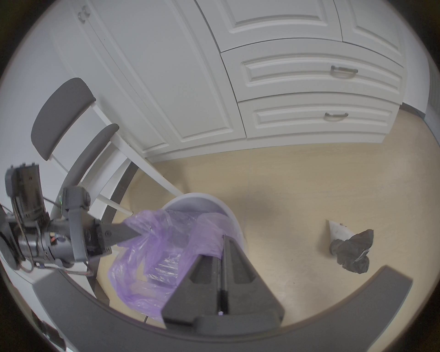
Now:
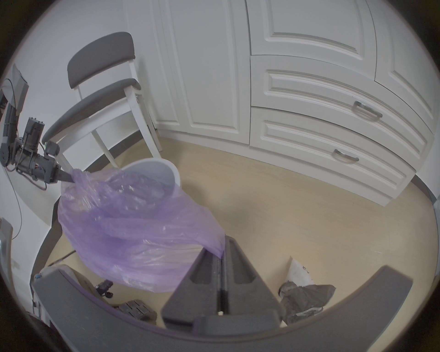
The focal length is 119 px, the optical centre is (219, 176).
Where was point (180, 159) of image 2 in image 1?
[186, 177]
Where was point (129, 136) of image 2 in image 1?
[123, 176]
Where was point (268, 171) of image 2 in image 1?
[273, 154]
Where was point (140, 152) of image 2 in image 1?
[140, 185]
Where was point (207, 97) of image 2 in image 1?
[189, 109]
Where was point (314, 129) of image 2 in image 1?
[302, 102]
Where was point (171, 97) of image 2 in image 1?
[149, 122]
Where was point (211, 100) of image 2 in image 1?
[194, 110]
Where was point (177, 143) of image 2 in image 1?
[174, 162]
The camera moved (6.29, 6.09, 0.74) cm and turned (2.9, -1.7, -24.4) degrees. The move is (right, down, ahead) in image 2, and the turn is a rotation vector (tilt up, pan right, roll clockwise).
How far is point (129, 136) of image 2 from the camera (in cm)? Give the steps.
Match in image 1: (123, 176)
Lens distortion: too large to triangulate
Depth by eye ≈ 85.3 cm
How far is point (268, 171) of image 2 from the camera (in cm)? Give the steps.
Match in image 1: (273, 154)
Lens distortion: small
With the camera's turn undone = (273, 154) rotated by (-2.9, 1.7, 24.4) degrees = (280, 185)
Parallax in y = 185 − 171 = 14 px
Pixels from centre = 185 − 176 = 9 px
Depth = (focal length × move down − pixels from centre × move ahead) ÷ parallax = (119 × 6.09 − 9 × 0.74) ÷ 14 = (724.71 − 6.66) ÷ 14 = 718.05 ÷ 14 = 51.3 cm
